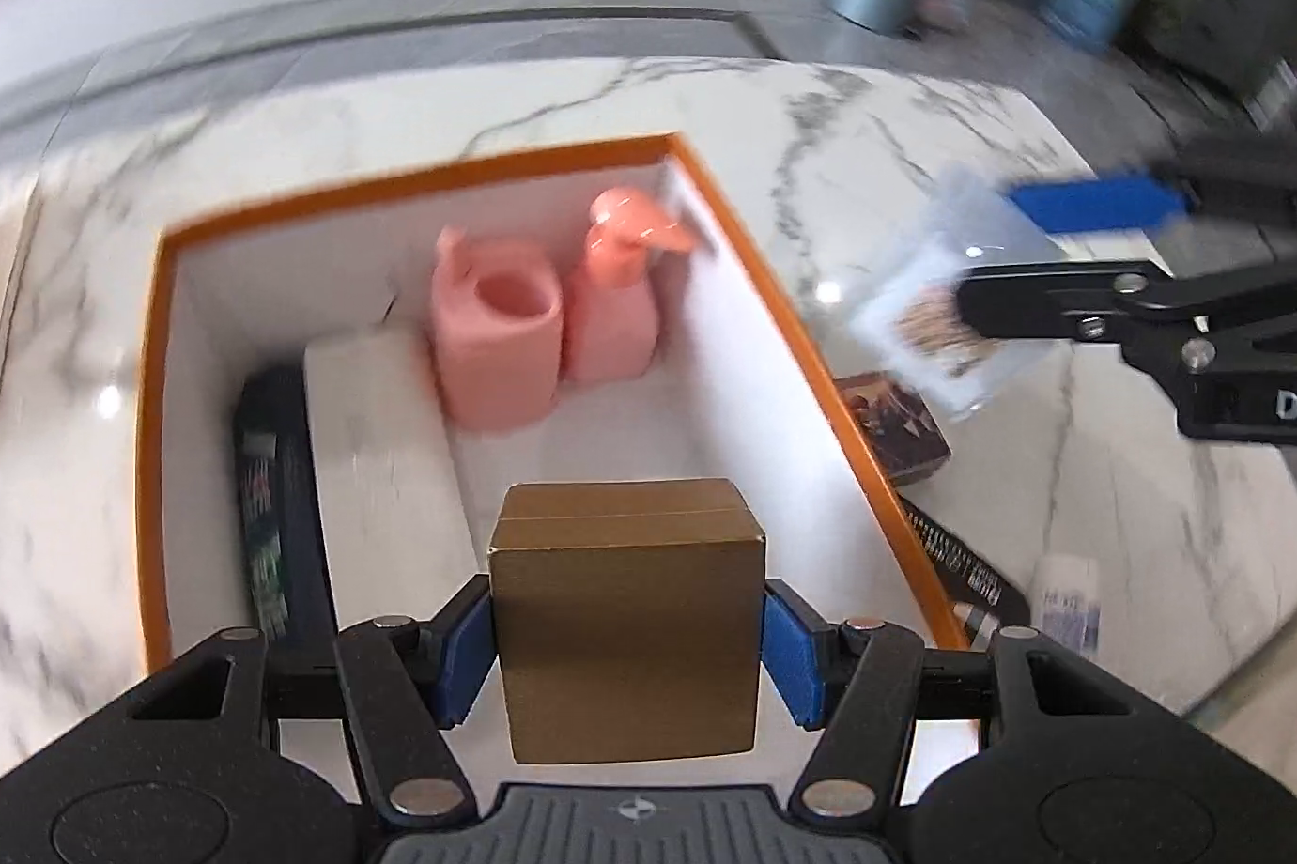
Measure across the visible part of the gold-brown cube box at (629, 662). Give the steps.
Real size ~ 5.9 cm
Opposite edges: (624, 482), (632, 762)
Size in the image = sqrt((632 - 624)**2 + (762 - 482)**2) = 280 px
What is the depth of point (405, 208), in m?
0.250
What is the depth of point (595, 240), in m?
0.271
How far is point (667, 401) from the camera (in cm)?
33.4
